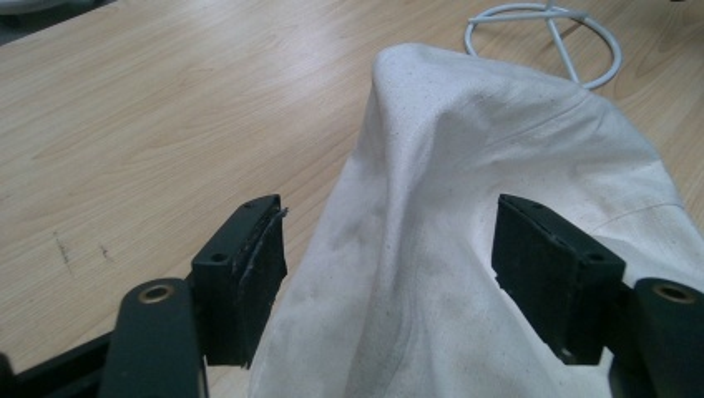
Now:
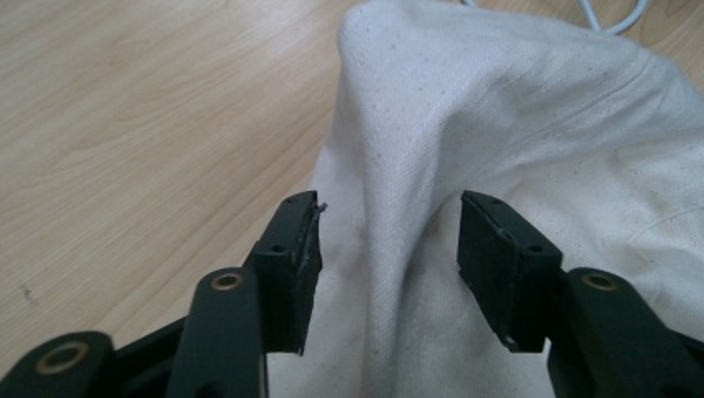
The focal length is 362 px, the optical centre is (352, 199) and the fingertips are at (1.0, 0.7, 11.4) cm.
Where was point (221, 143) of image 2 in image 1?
[266, 150]
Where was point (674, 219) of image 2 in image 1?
[619, 220]
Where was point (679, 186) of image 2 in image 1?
[621, 193]
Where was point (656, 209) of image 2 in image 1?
[605, 211]
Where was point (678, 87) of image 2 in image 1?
[612, 117]
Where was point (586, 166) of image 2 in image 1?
[552, 175]
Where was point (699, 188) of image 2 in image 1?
[635, 195]
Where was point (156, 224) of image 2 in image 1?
[210, 208]
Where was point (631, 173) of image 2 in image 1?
[586, 182]
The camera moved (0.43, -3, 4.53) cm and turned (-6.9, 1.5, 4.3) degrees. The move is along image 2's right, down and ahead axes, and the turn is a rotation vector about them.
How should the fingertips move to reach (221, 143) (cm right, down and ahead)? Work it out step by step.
In image 1: (266, 150)
Lens distortion: small
Corrected for the turn = (266, 150) rotated by (6.9, -1.5, -4.3) degrees = (249, 111)
Shift in y = 111 − 143 = -32 px
Pixels from centre = 111 − 199 = -88 px
Depth = (focal length × move down − pixels from centre × move ahead) / shift = (362 × (-3) − (-88) × 4.53) / (-32) = (-1086 − (-398.64)) / (-32) = -687.36 / (-32) = 21.5 cm
Right of the camera = (x − centre x) × depth / focal length = (221 − 352) × 21.5 / 362 = -7.8 cm
Down from the camera = (y − centre y) × depth / focal length = (143 − 199) × 21.5 / 362 = -3.3 cm
From the fingertips = (right, down, depth) − fingertips = (-7.8, -3.3, 21.5) − (1.0, 0.7, 11.4) = (-8.8, -4.0, 10.1) cm
Between the fingers? no
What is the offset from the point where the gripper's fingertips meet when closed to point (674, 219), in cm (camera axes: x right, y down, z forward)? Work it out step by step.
In image 1: (619, 220)
Lens distortion: small
Corrected for the turn = (619, 220) rotated by (6.9, -1.5, -4.3) degrees = (605, 157)
Shift in x = 605 − 674 = -69 px
Pixels from centre = 605 − 352 = 253 px
Depth = (focal length × move right − pixels from centre × move ahead) / shift = (362 × 0.43 − 253 × 4.53) / (-69) = (155.66 − 1146.09) / (-69) = -990.43 / (-69) = 14.4 cm
Right of the camera ≈ 13.0 cm
Down from the camera ≈ 0.8 cm
From the fingertips = (right, down, depth) − fingertips = (13.0, 0.8, 14.4) − (1.0, 0.7, 11.4) = (12.0, 0.1, 3.0) cm
Between the fingers? no
